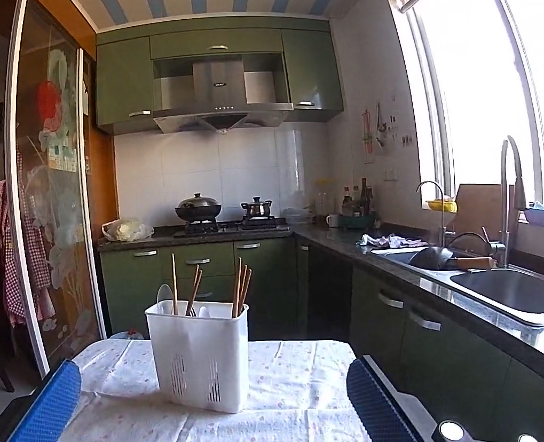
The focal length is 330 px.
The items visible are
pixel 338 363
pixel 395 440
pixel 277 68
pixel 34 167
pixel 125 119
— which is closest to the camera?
pixel 395 440

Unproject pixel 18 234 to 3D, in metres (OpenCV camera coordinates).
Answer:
(-0.975, 0.016, 1.009)

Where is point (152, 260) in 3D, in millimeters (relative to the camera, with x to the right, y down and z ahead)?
(-750, 239, 1967)

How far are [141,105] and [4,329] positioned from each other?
5.630ft

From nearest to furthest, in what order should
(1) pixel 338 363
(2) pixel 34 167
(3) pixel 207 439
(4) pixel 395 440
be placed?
(4) pixel 395 440
(3) pixel 207 439
(1) pixel 338 363
(2) pixel 34 167

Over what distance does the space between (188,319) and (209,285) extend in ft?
5.536

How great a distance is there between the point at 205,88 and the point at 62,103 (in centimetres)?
100.9

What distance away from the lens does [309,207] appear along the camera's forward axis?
8.885ft

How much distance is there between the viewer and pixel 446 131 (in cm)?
154.8

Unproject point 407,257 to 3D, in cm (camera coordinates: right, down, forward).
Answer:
(53.7, 12.2, 121.2)

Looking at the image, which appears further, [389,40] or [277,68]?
[277,68]

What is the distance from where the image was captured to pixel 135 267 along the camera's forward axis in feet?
6.394

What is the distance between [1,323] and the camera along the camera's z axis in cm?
132.1

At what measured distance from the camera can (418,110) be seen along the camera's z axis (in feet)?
5.254

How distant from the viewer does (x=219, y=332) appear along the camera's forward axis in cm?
41.0

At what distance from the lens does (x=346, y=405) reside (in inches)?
17.24

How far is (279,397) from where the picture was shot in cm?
46.4

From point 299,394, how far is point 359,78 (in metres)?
2.153

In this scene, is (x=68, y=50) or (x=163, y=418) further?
(x=68, y=50)

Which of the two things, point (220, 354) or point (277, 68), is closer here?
point (220, 354)

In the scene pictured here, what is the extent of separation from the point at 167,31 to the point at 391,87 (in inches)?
61.38

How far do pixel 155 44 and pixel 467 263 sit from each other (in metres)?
2.289

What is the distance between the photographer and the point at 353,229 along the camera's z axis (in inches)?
80.00
